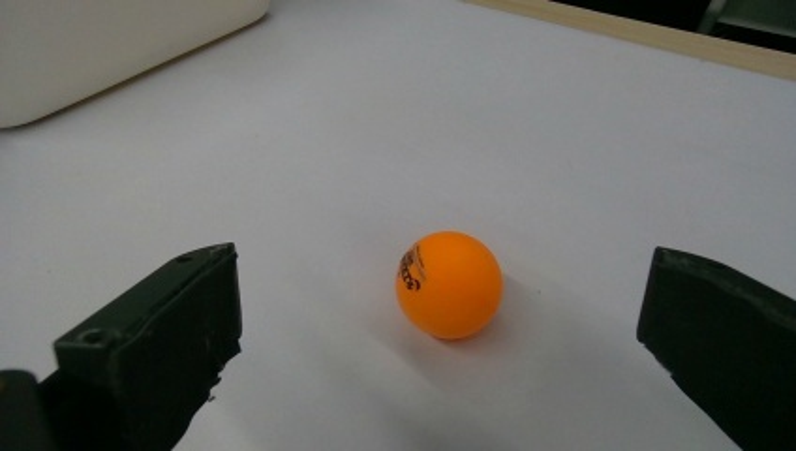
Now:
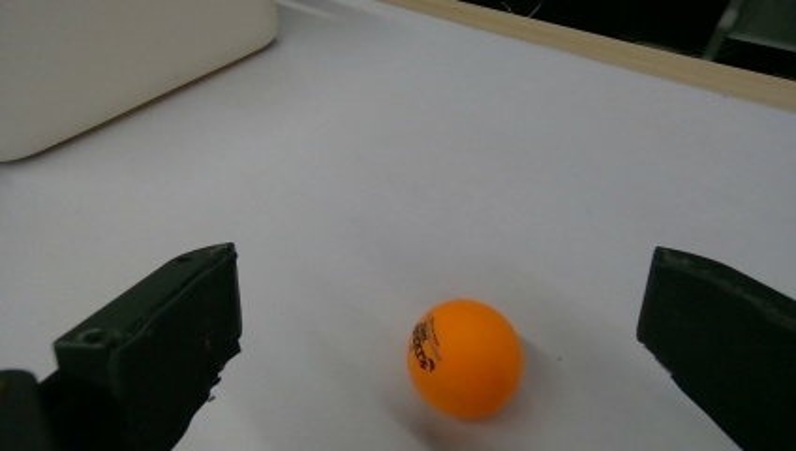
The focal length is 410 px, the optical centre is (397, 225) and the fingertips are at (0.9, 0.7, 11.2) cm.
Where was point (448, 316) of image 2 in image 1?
[433, 244]
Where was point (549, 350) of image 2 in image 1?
[529, 284]
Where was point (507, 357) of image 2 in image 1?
[489, 281]
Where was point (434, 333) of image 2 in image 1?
[420, 257]
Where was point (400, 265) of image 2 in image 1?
[391, 214]
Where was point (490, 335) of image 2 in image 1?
[474, 261]
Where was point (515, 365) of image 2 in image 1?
[496, 288]
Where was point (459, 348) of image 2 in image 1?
[443, 270]
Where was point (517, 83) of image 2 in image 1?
[502, 52]
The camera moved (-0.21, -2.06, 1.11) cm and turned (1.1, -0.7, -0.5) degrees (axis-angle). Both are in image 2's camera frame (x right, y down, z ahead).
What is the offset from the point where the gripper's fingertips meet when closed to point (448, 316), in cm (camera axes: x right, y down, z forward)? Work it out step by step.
Match in image 1: (433, 244)
Lens distortion: small
Corrected for the turn = (433, 244) rotated by (-1.1, 0.7, 0.5) degrees = (438, 252)
Disparity in y = 252 - 316 = -64 px
Pixels from centre = 252 - 225 = 27 px
Depth = (focal length × move down - pixels from centre × move ahead) / disparity = (410 × (-2.06) - 27 × 1.11) / (-64) = (-844.6 - 29.97) / (-64) = -874.57 / (-64) = 13.7 cm
Right of the camera = (x - centre x) × depth / focal length = (448 - 397) × 13.7 / 410 = 1.7 cm
Down from the camera = (y - centre y) × depth / focal length = (316 - 225) × 13.7 / 410 = 3.0 cm
From the fingertips = (right, down, depth) - fingertips = (1.7, 3.0, 13.7) - (0.9, 0.7, 11.2) = (0.8, 2.3, 2.5) cm
Would closing now pinch that exact spot? no
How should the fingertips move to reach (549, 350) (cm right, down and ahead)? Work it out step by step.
Match in image 1: (529, 284)
Lens distortion: small
Corrected for the turn = (529, 284) rotated by (-1.1, 0.7, 0.5) degrees = (534, 293)
Disparity in y = 293 - 350 = -57 px
Pixels from centre = 293 - 225 = 68 px
Depth = (focal length × move down - pixels from centre × move ahead) / disparity = (410 × (-2.06) - 68 × 1.11) / (-57) = (-844.6 - 75.48) / (-57) = -920.08 / (-57) = 16.1 cm
Right of the camera = (x - centre x) × depth / focal length = (549 - 397) × 16.1 / 410 = 6.0 cm
Down from the camera = (y - centre y) × depth / focal length = (350 - 225) × 16.1 / 410 = 4.9 cm
From the fingertips = (right, down, depth) - fingertips = (6.0, 4.9, 16.1) - (0.9, 0.7, 11.2) = (5.1, 4.2, 4.9) cm
Would closing now pinch that exact spot? no
